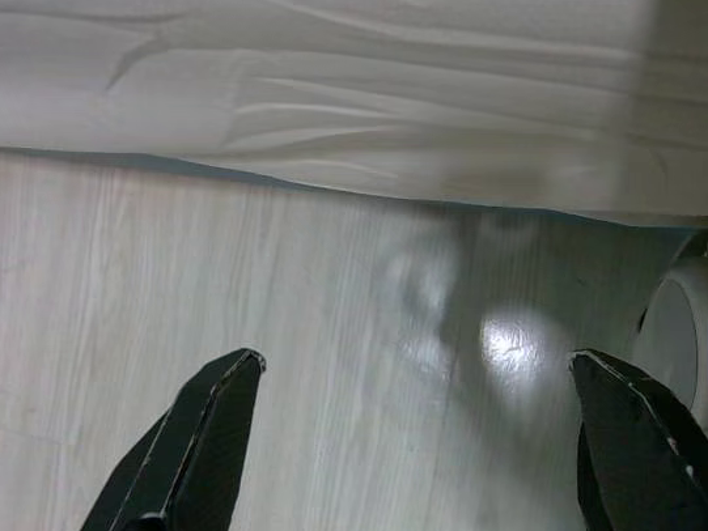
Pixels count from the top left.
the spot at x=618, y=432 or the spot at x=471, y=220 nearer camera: the spot at x=618, y=432
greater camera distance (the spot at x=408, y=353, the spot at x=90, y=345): the spot at x=90, y=345
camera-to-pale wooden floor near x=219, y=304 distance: 55.1 cm
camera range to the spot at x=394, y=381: 50.3 cm
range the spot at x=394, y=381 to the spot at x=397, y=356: 2.4 cm
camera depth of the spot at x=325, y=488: 51.2 cm
